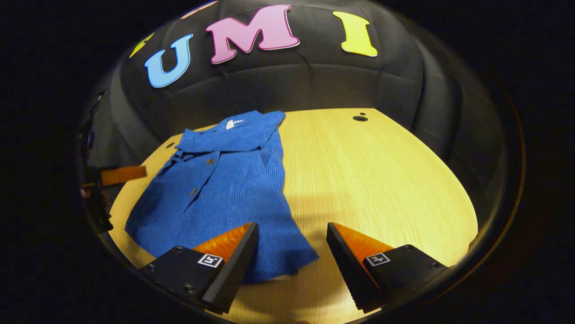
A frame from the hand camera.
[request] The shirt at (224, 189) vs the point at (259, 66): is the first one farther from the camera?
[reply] no
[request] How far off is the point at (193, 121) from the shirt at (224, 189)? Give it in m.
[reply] 0.595 meters
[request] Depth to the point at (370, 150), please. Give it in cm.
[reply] 28.6 centimeters
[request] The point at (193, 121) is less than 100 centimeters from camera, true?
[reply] yes
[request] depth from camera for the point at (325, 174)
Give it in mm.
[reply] 248 millimeters
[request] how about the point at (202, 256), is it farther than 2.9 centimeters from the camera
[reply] yes
